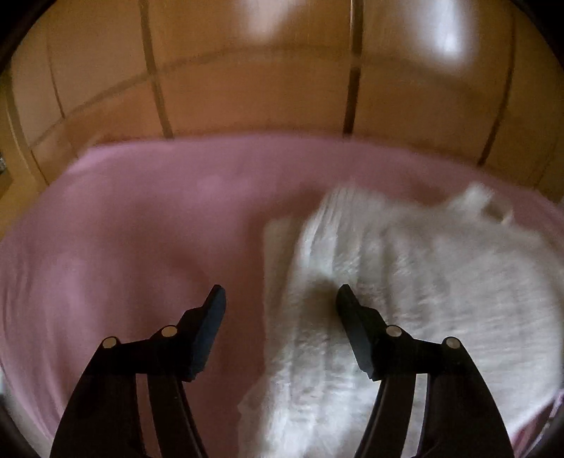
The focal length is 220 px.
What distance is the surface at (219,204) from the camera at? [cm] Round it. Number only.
23
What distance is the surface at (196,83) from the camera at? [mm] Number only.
300
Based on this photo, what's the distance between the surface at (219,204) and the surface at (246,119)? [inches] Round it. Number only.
9
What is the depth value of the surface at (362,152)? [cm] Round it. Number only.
33
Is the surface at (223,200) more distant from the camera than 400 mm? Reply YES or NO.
NO
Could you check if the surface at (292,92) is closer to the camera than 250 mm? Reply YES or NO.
NO
